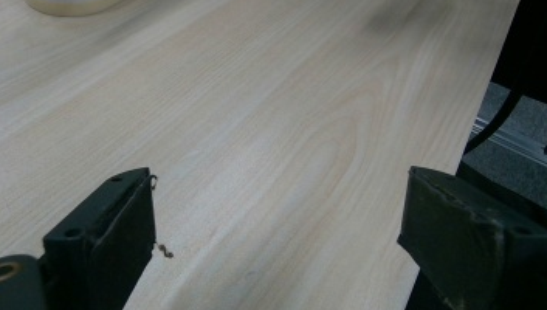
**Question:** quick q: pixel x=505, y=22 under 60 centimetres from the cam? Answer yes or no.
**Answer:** Yes

